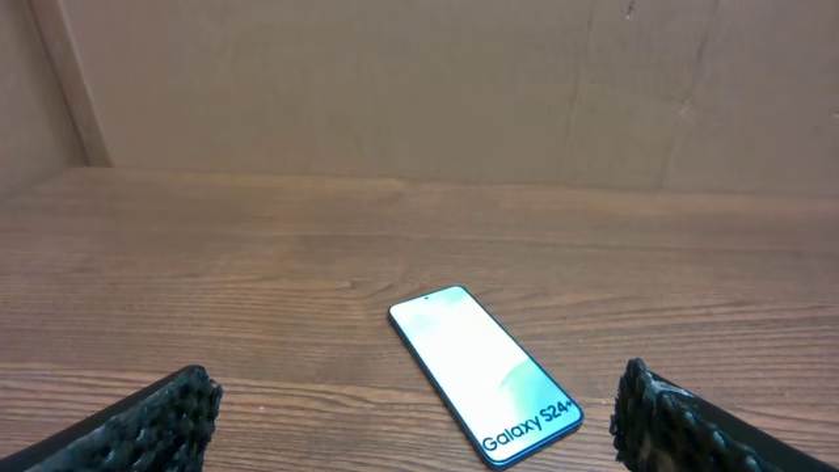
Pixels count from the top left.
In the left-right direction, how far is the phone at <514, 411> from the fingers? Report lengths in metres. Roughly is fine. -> Right by 0.06 m.
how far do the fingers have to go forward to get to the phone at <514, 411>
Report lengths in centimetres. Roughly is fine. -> 13 cm.
